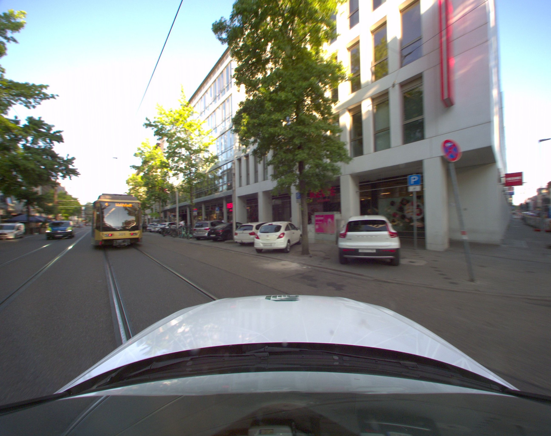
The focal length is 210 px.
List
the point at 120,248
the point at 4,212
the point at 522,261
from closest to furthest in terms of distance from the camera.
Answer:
1. the point at 522,261
2. the point at 120,248
3. the point at 4,212

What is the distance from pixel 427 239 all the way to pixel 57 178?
37.6 meters

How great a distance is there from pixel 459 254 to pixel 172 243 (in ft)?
53.6

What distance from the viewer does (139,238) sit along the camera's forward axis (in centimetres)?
1312

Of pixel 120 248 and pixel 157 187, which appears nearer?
pixel 120 248

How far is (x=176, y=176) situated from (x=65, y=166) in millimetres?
17769

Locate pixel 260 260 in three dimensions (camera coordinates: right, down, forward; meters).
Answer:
(-0.73, 1.70, 8.08)

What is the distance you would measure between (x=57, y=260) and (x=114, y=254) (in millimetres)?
1951

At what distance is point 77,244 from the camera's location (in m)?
15.7

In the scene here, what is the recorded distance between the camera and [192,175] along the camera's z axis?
20.8 meters

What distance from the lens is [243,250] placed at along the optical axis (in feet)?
37.1

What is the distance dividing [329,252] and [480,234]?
7581mm

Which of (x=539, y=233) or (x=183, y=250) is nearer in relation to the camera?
(x=183, y=250)

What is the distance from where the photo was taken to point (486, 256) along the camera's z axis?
7220mm

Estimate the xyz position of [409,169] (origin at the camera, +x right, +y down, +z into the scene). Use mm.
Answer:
(6947, -2491, 11032)

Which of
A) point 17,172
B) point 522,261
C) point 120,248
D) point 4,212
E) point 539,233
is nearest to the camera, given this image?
point 522,261

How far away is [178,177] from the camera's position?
18625 millimetres

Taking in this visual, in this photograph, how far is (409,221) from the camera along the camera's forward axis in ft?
40.6

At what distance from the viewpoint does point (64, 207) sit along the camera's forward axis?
56.7m

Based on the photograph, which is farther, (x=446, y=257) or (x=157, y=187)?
(x=157, y=187)

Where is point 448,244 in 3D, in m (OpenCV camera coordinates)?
(7.25, 1.16, 8.83)

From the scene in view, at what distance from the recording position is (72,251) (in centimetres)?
1163

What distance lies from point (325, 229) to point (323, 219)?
572mm
